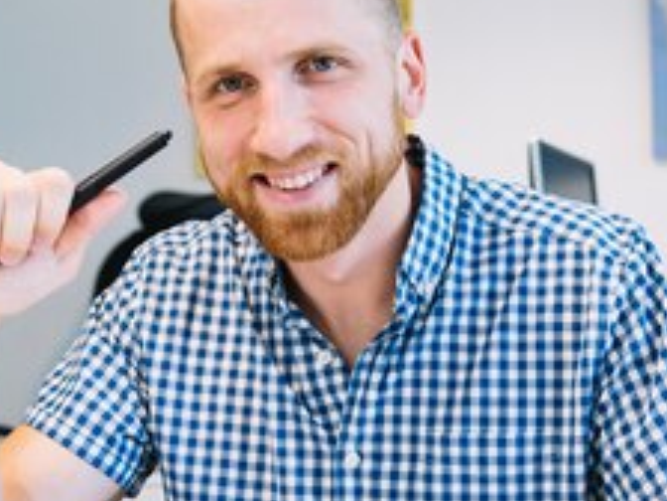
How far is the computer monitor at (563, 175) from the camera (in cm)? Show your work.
Edges: (527, 160), (598, 192)
True span ~ 14.3 cm
Span in pixels = sqrt((598 - 527)**2 + (192 - 160)**2) = 78 px
Focal length ~ 1400 px
Depth = focal length * true span / span in pixels = 1400 * 14.3 / 78 = 256.7 cm
